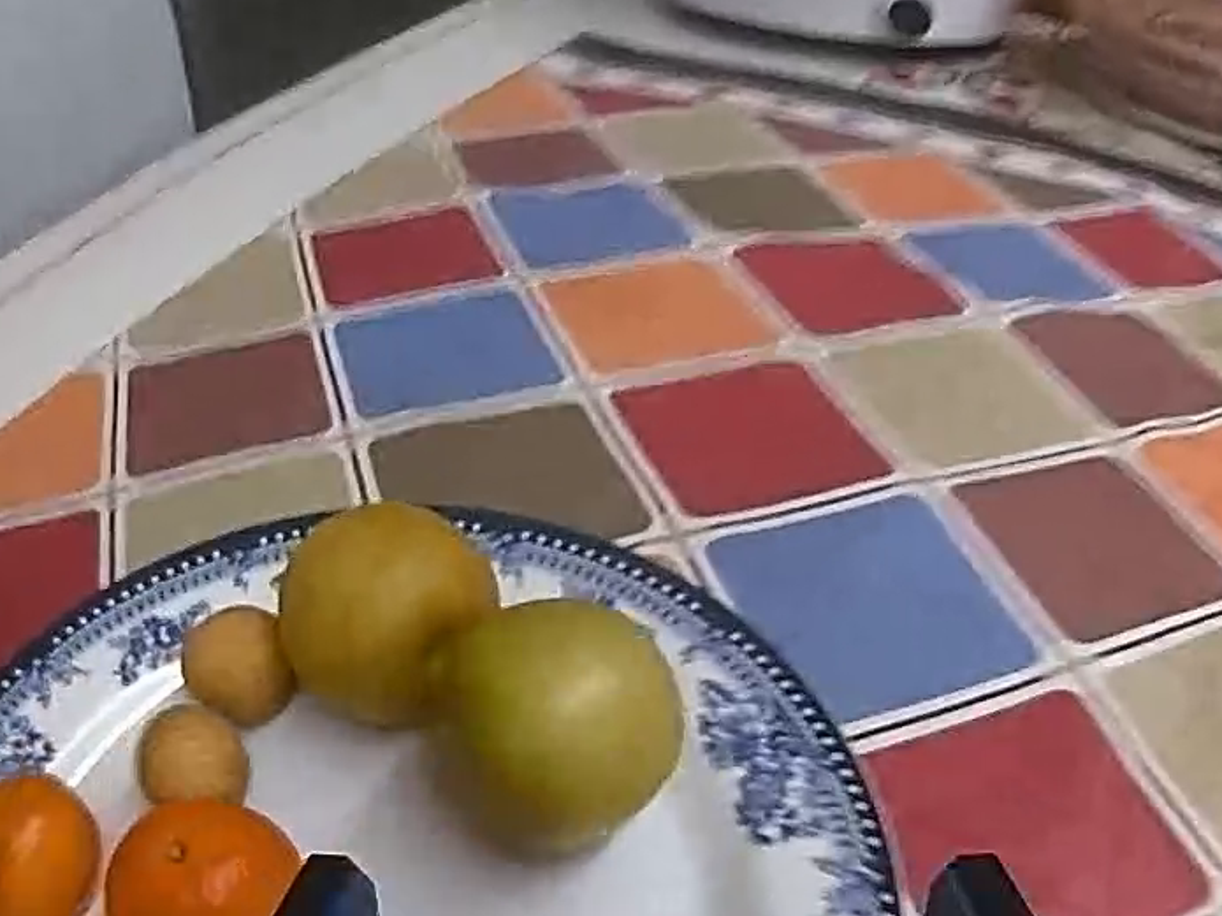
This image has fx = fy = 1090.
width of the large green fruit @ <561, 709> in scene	0.045 meters
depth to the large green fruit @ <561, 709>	0.191 meters
